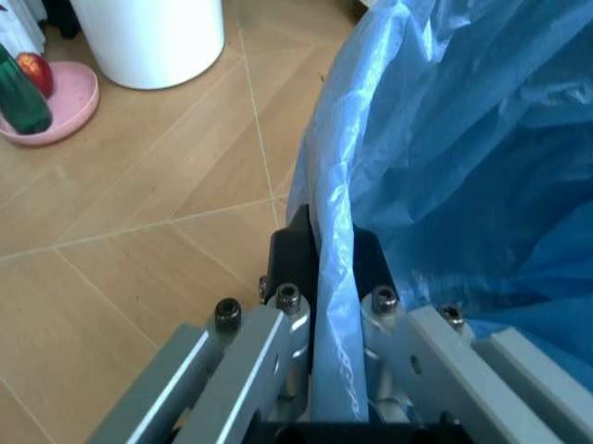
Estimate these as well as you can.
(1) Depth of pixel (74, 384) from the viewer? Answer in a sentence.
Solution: It's about 43.4 cm away.
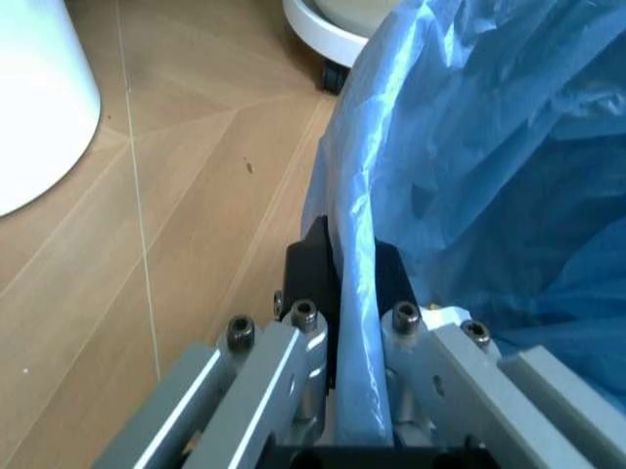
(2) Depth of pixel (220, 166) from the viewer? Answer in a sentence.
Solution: It's about 57.3 cm away.
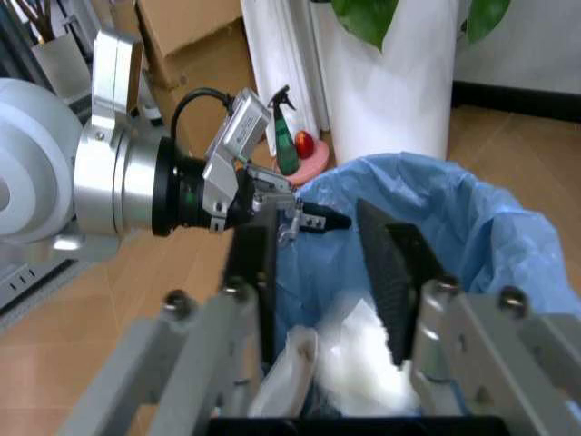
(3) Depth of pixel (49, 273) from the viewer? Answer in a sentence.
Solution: It's about 108.4 cm away.
